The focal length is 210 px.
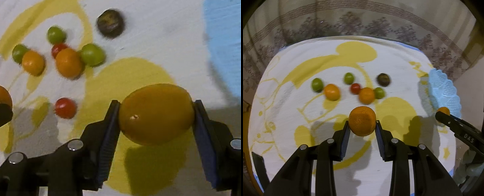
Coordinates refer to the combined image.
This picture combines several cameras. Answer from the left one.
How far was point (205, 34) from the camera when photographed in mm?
200

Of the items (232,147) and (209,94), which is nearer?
(232,147)

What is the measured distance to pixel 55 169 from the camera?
74 mm

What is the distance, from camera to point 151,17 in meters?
0.241

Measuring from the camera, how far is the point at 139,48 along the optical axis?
0.786 feet

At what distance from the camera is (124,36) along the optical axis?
0.254m

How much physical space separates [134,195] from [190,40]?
0.588 feet

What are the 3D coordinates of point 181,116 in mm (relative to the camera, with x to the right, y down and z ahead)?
(31, 10, 102)

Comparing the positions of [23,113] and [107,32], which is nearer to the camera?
[107,32]

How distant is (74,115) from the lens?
10.36 inches

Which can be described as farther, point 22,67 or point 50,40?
point 22,67

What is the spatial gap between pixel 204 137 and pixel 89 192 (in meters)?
0.186

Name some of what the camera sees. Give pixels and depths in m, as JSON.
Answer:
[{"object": "oval orange fruit", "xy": [156, 118], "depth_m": 0.102}]

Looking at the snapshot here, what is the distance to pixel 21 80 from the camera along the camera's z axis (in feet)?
1.097

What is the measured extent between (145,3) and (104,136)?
0.214 meters

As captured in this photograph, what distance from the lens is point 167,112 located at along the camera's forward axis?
101 millimetres

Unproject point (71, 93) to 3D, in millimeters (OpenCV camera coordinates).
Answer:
(-66, -4, 274)

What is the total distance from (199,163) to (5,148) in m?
0.308
